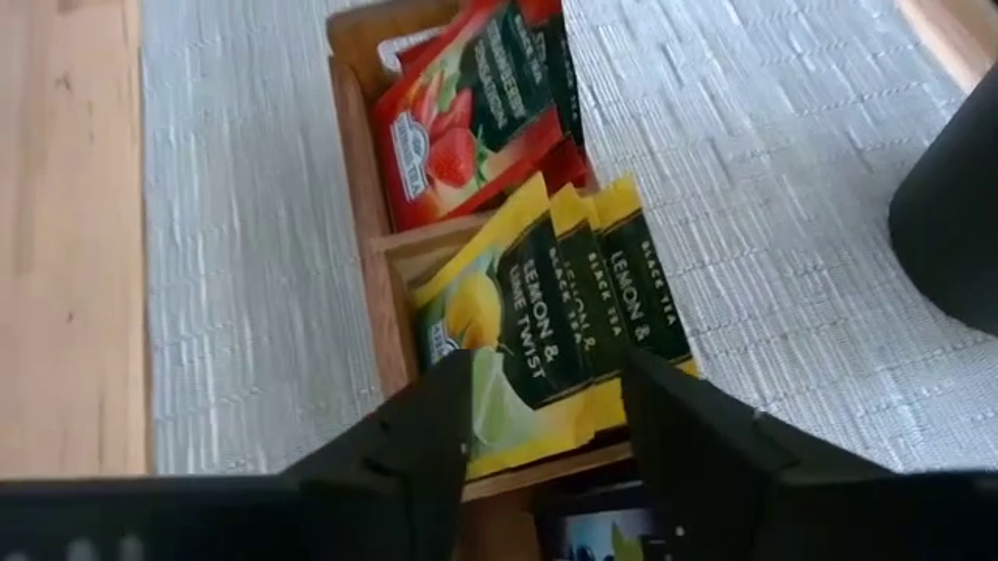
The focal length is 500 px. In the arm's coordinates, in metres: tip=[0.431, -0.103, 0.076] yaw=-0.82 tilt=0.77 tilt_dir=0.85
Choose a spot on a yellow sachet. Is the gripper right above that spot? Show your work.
Yellow sachet: pixel (515, 337)
Where the gripper would land: (556, 389)
Gap right in the picture: about -0.010 m
Gap up in the picture: about 0.015 m
Picture right, in the arm's axes = (cos(yaw), sin(yaw)) = (cos(-0.82), sin(-0.82)) = (0.682, -0.731)
Picture up, in the arm's axes = (-sin(yaw), cos(yaw)) = (0.731, 0.682)
Move = gap right * picture right + gap up * picture up = -0.010 * (0.682, -0.731) + 0.015 * (0.731, 0.682) = (0.004, 0.018) m
Goal = tip + move = (0.431, -0.103) + (0.004, 0.018) = (0.435, -0.085) m
Length of the move = sqrt(0.004^2 + 0.018^2) = 0.018 m
Lined up (within 0.02 m)? 0.018 < 0.02, so yes
